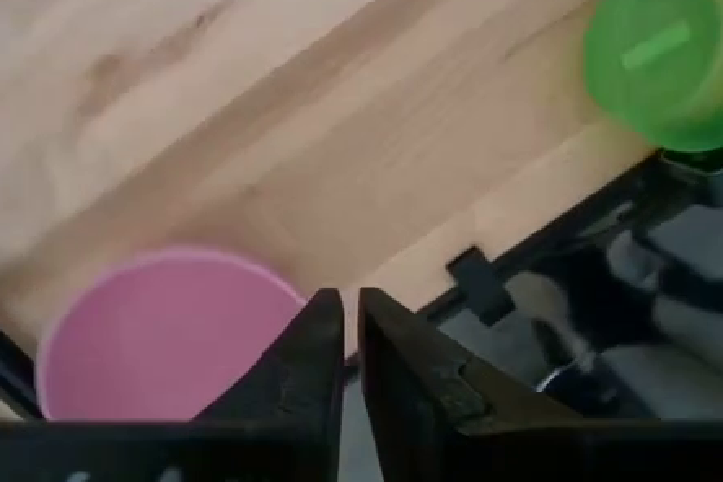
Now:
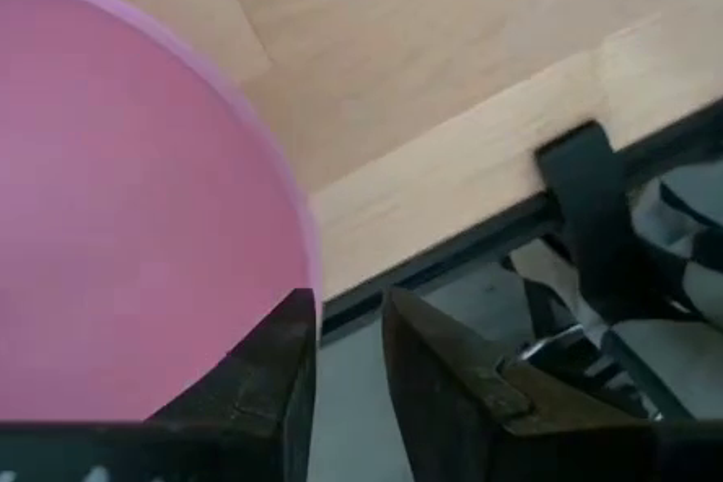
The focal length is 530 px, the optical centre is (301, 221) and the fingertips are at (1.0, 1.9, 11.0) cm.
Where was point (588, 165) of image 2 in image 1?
[476, 271]
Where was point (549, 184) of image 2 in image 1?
[458, 283]
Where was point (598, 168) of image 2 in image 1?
[482, 272]
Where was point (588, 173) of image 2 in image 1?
[477, 275]
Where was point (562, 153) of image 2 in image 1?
[461, 265]
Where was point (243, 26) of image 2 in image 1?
[280, 228]
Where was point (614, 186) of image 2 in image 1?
[493, 281]
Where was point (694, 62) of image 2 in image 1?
[526, 209]
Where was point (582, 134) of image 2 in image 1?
[470, 254]
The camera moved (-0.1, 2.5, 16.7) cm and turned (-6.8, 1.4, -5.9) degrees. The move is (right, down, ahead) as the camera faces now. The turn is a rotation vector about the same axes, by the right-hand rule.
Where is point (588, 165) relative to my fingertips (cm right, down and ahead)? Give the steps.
Same point in image 1: (476, 271)
Lens distortion: small
Corrected for the turn = (476, 271) rotated by (6.8, -1.4, 5.9) degrees = (458, 225)
Parallax in x = 458 − 588 = -130 px
Pixels from centre = 458 − 301 = 157 px
Depth = (focal length × move right − pixels from centre × move ahead) ÷ parallax = (530 × (-0.1) − 157 × 16.7) ÷ (-130) = (-53 − 2621.9) ÷ (-130) = -2674.9 ÷ (-130) = 20.6 cm
Right of the camera = (x − centre x) × depth ÷ focal length = (588 − 301) × 20.6 ÷ 530 = 11.2 cm
Down from the camera = (y − centre y) × depth ÷ focal length = (165 − 221) × 20.6 ÷ 530 = -2.2 cm
Offset = (right, down, depth) − fingertips = (11.2, -2.2, 20.6) − (1.0, 1.9, 11.0) = (10.2, -4.1, 9.6) cm
Would closing now pinch that exact spot? no
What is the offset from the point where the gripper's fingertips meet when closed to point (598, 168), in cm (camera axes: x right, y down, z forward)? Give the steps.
Same point in image 1: (482, 272)
Lens distortion: small
Corrected for the turn = (482, 272) rotated by (6.8, -1.4, 5.9) degrees = (464, 226)
Parallax in x = 464 − 598 = -134 px
Pixels from centre = 464 − 301 = 163 px
Depth = (focal length × move right − pixels from centre × move ahead) ÷ parallax = (530 × (-0.1) − 163 × 16.7) ÷ (-134) = (-53 − 2722.1) ÷ (-134) = -2775.1 ÷ (-134) = 20.7 cm
Right of the camera = (x − centre x) × depth ÷ focal length = (598 − 301) × 20.7 ÷ 530 = 11.6 cm
Down from the camera = (y − centre y) × depth ÷ focal length = (168 − 221) × 20.7 ÷ 530 = -2.1 cm
Offset = (right, down, depth) − fingertips = (11.6, -2.1, 20.7) − (1.0, 1.9, 11.0) = (10.6, -4.0, 9.7) cm
Would closing now pinch that exact spot? no
